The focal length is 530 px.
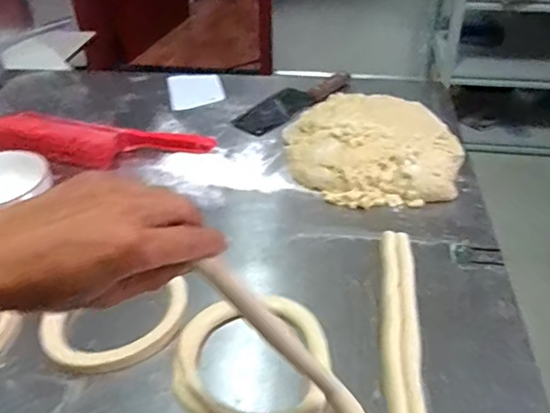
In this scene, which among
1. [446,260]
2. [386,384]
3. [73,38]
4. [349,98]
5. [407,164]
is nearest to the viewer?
[386,384]

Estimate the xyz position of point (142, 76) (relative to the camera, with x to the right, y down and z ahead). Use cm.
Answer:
(-28.9, -28.5, 115.8)

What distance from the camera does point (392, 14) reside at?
8.781 feet

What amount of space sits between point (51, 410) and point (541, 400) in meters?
0.49

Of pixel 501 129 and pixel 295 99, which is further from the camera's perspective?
pixel 501 129

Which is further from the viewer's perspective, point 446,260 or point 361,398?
point 446,260

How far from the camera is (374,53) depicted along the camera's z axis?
109.12 inches

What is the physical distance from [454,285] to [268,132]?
0.45 metres

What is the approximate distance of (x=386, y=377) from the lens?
1.752 ft

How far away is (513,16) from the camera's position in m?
2.42

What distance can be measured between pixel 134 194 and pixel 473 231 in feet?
1.83

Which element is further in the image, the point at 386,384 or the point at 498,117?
the point at 498,117

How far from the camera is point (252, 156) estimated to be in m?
0.90

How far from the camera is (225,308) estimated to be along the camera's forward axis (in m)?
0.61

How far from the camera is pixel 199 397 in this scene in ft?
1.73

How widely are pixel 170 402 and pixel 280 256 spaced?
0.25 metres

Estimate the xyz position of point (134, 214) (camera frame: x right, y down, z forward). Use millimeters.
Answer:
(-83, 5, 313)

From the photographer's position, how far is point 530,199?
2041mm

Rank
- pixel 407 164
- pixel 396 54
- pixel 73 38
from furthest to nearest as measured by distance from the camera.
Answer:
pixel 396 54, pixel 73 38, pixel 407 164

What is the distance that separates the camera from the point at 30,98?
3.777 feet

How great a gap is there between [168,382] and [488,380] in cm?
33.1

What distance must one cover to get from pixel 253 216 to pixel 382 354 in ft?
0.98

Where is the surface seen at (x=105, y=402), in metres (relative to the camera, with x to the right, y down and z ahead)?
(-0.173, 0.199, 0.538)
